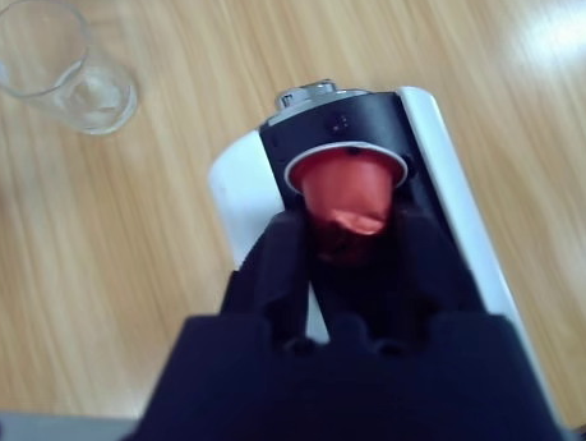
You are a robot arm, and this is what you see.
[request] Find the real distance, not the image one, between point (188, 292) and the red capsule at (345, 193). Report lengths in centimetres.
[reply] 26.1
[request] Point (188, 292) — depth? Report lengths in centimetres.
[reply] 33.5
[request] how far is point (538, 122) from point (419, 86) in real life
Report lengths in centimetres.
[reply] 12.3
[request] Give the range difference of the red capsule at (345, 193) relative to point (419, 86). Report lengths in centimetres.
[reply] -24.8
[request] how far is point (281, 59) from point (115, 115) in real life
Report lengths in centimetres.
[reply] 15.1
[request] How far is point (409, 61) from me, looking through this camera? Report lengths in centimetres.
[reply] 35.6
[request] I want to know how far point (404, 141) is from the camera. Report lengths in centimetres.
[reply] 12.2
